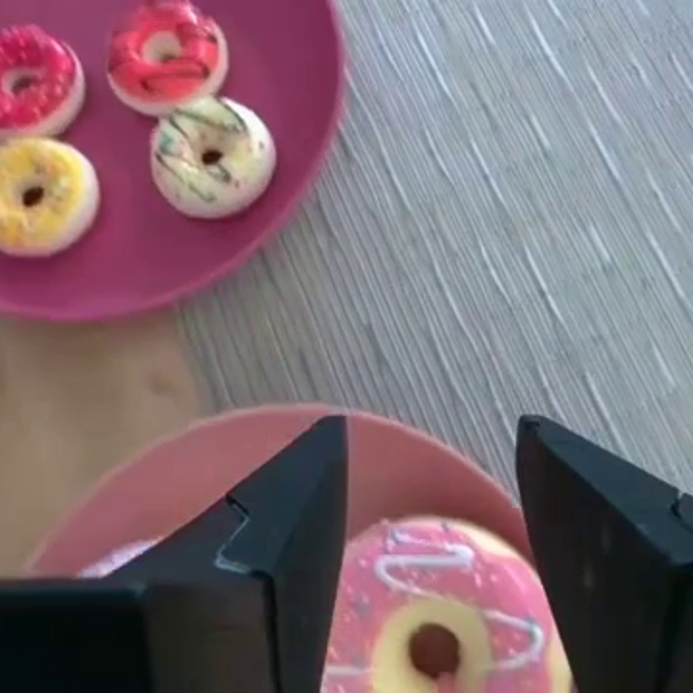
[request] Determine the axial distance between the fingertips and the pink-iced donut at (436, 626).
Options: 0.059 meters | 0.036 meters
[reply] 0.059 meters
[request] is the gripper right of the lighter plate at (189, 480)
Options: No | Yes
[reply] Yes
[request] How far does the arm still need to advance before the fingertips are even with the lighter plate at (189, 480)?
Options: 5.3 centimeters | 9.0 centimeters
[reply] 9.0 centimeters
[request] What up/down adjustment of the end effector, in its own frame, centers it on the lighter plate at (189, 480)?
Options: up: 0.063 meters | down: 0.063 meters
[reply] down: 0.063 meters
